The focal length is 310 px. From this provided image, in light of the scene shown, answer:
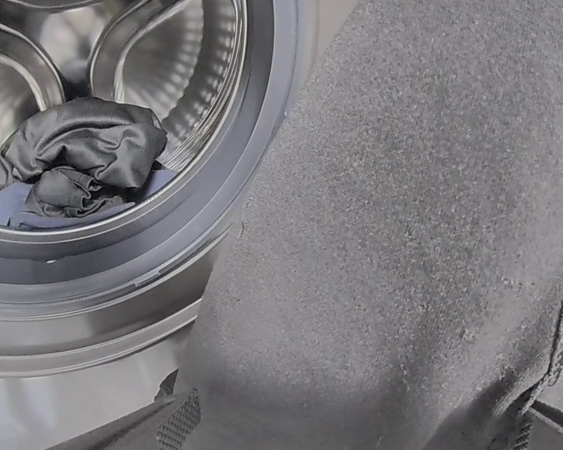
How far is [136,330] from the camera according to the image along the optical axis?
0.270 meters

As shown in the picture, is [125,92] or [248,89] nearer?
[248,89]

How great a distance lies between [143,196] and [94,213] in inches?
2.14

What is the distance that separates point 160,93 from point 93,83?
0.328 feet

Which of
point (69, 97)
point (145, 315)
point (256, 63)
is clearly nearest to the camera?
point (256, 63)

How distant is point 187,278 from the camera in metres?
0.272

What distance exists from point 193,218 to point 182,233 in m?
0.015

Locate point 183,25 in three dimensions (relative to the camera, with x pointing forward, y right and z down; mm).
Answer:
(412, -153, -292)

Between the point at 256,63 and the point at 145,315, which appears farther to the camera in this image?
the point at 145,315

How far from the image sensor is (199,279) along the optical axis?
284mm

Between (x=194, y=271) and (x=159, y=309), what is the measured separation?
51 mm

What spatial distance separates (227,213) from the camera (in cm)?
25.5

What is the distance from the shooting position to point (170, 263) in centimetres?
25.0

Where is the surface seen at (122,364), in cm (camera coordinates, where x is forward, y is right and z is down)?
(27.8, -16.0, 13.3)

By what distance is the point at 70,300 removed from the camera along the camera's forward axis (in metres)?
0.214

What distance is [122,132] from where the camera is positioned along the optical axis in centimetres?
30.2

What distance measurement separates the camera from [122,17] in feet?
1.139

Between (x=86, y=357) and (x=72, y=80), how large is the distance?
337 millimetres

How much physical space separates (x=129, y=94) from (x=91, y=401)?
1.261 ft

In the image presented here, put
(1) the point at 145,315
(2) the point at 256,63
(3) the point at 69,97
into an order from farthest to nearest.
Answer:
(3) the point at 69,97 → (1) the point at 145,315 → (2) the point at 256,63

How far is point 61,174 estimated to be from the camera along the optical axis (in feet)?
0.930

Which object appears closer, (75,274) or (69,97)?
(75,274)

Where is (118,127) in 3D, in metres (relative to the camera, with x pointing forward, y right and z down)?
(0.302, -0.170, -0.100)
